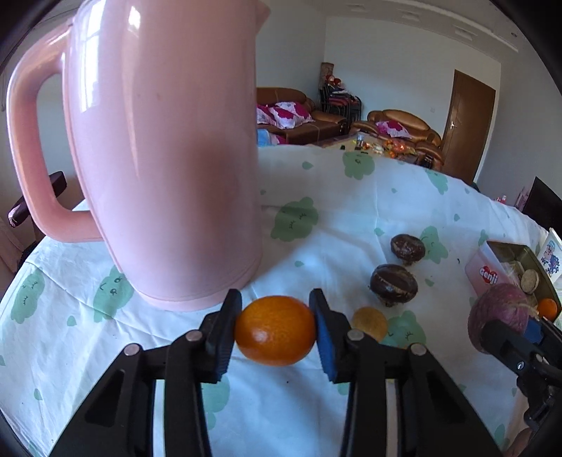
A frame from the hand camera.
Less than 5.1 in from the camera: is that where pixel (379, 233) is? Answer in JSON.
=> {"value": false}
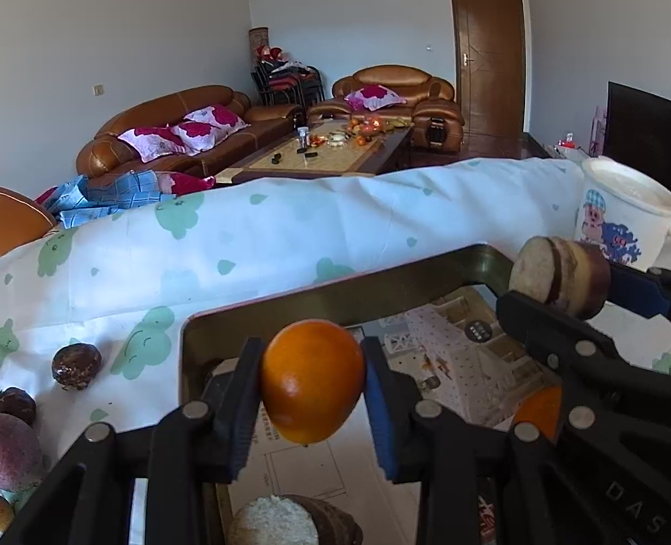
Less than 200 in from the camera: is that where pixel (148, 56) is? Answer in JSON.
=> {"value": true}
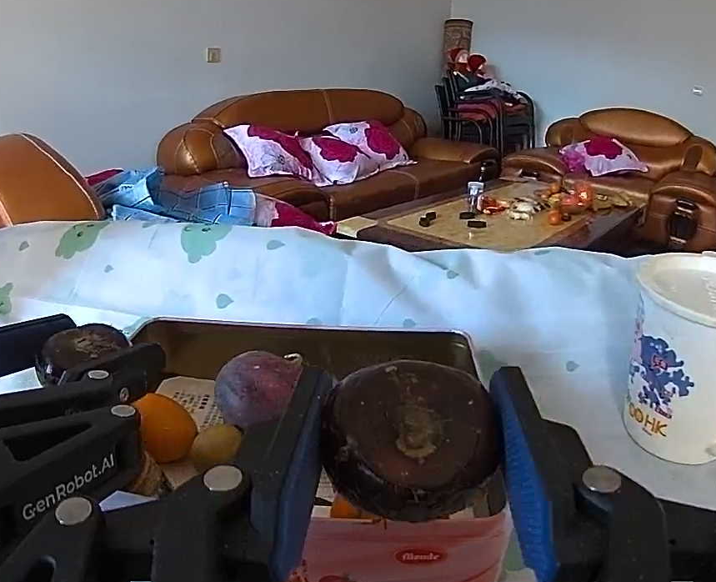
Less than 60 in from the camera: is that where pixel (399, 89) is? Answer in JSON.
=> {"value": false}
